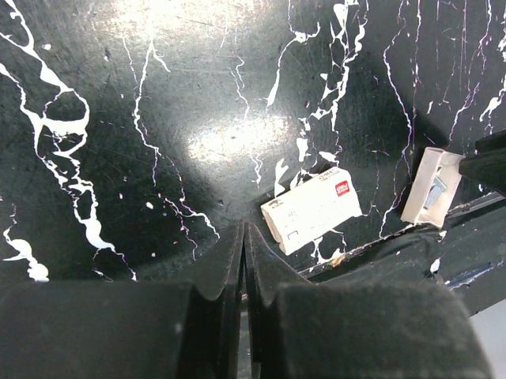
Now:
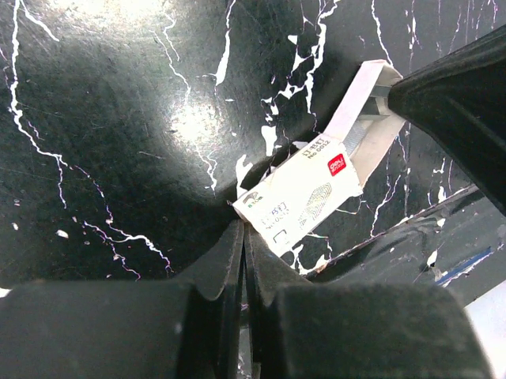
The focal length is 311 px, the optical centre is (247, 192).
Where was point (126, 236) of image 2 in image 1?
[191, 212]
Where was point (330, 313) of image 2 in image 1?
on the gripper
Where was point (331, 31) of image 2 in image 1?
[352, 71]
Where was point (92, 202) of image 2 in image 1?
[173, 184]
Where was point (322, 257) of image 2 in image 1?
[338, 250]
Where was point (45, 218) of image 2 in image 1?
[141, 192]
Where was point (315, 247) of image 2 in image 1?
[332, 240]
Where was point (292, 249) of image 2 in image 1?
[314, 240]
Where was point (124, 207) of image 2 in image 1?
[193, 190]
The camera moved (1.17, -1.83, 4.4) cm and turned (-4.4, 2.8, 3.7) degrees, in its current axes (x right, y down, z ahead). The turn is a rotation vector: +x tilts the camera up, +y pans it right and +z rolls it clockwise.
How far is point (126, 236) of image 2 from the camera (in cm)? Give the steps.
In image 1: (191, 212)
Lens distortion: small
Without the rotation = (191, 212) rotated by (4.4, -2.8, -3.7) degrees = (176, 192)
Parallax in x = 176 - 126 = 50 px
Pixels from centre = 176 - 247 = -71 px
Depth = (focal length * move right - pixels from centre * move ahead) / parallax = (311 * 1.17 - (-71) * 4.4) / 50 = (363.87 - (-312.4)) / 50 = 676.27 / 50 = 13.5 cm
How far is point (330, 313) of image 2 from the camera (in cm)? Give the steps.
In image 1: it moves with the camera, so can't triangulate
Depth by eye ≈ 3.1 cm
